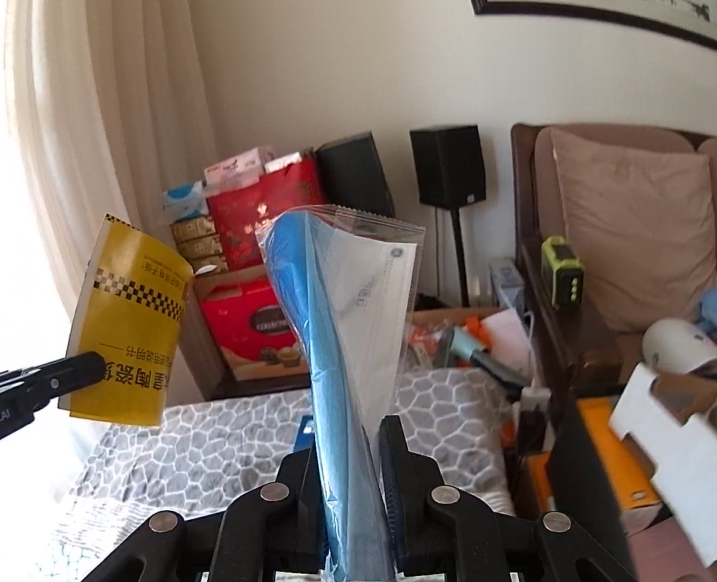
Please compute the straight-line distance between pixel <138, 82> and pixel <633, 150>. Use m. Just the number.

1.288

Could you estimate how far pixel <540, 117> is from the camera? Use m. Just the number.

0.948

Between pixel <633, 150> and pixel <638, 506>, which is further from where the shot was taken?

pixel <633, 150>

how far is pixel <183, 484> from pixel <638, 506> in real life
Use m. Just the number.

0.469

Hey, which is nearer the camera, pixel <183, 484> or pixel <457, 47>?

pixel <183, 484>

i need the depth for pixel <552, 382>
Use m. Just the number.

0.548

How far is pixel <138, 82> from where the picture was taken? Use m. Just the number.

0.678

How far is pixel <552, 382> away from pixel <457, 47>? Use m. Just the number.

0.972

